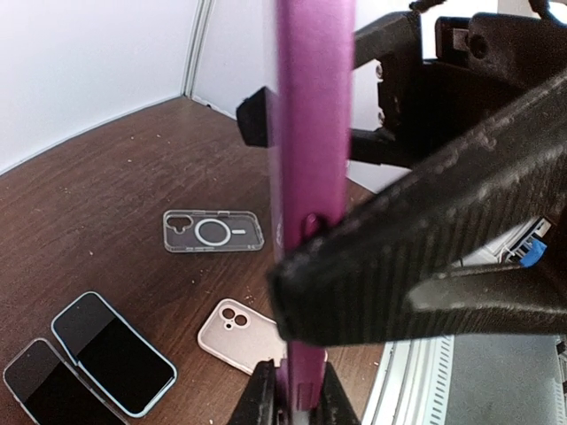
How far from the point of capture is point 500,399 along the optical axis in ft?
1.184

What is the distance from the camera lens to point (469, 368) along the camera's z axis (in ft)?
1.295

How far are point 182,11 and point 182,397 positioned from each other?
0.826 metres

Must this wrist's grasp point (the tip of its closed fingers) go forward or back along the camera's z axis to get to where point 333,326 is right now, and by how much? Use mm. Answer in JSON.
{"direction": "back", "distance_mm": 54}

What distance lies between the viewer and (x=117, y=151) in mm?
511

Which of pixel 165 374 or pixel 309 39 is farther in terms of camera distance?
pixel 165 374

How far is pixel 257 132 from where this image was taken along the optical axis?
0.329ft

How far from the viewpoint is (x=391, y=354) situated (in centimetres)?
38.6

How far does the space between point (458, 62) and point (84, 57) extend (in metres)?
0.657

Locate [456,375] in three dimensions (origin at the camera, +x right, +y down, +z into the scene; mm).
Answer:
(261, 244, 379)

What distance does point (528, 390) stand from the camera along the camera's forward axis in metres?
0.385

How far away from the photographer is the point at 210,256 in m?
0.415

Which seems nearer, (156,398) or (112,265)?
(156,398)

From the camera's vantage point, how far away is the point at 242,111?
96mm

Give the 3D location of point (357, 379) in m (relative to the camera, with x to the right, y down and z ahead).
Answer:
(0.085, 0.205, 0.343)

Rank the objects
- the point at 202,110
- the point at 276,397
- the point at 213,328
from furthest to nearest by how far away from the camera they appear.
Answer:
the point at 202,110 > the point at 213,328 > the point at 276,397

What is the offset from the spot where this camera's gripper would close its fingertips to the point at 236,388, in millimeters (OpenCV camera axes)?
(-62, 133, 201)

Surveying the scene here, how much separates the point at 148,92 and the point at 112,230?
1.546 ft

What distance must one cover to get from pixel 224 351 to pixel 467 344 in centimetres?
40.8

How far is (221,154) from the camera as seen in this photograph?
0.609m

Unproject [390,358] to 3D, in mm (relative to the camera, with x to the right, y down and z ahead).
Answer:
(141, 196, 381)

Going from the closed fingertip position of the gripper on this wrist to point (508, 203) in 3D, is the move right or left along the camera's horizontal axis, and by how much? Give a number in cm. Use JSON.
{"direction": "right", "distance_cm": 2.4}

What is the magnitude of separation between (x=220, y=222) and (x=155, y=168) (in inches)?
7.05

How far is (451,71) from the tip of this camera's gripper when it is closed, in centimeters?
12.6

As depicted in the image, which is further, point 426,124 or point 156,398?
point 156,398

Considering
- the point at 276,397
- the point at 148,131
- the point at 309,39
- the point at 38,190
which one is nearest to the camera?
the point at 309,39

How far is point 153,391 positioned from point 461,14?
804 mm
